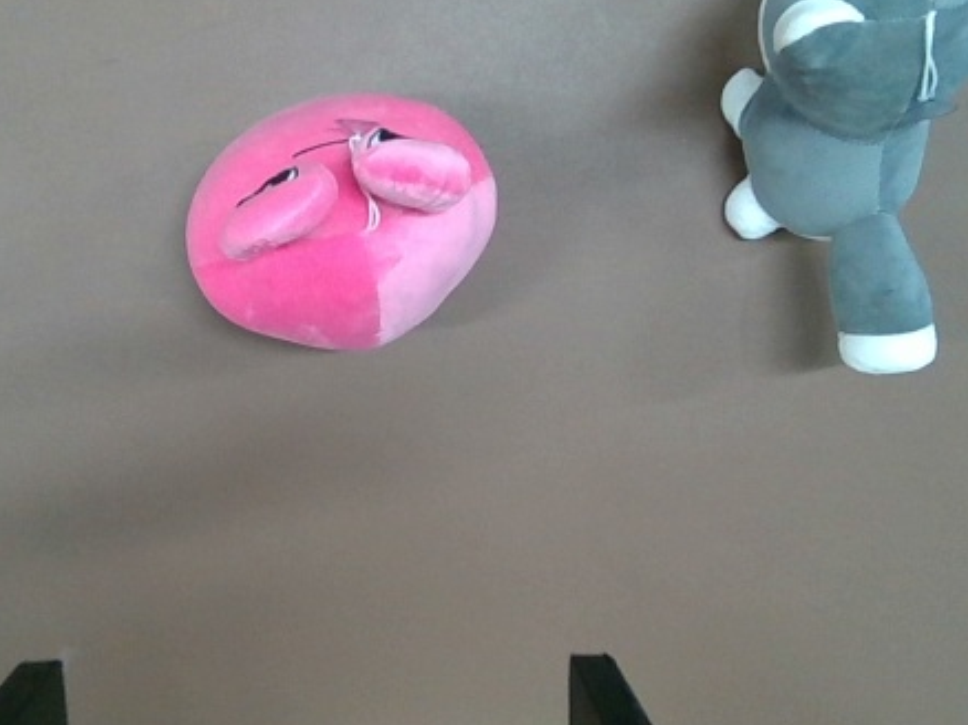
Operator: left or right for the pale plush at (887, 3)
Options: left | right
Robot: right
Operator: How far must you still advance to be level with the pink toy at (341, 215)?
Options: 289 millimeters | 455 millimeters
Robot: 289 millimeters
Operator: For this frame, decide whether the end effector is aligned with the pink toy at (341, 215) to within 46 millimeters.
Options: No | Yes
Robot: No
Operator: how far in front of the tool tip is the pale plush at (887, 3), along the approach
Options: 281 millimeters | 442 millimeters
Robot: 281 millimeters
Operator: End effector frame, image vertical: up or down toward the pale plush at (887, 3)?
Options: down | up
Robot: up
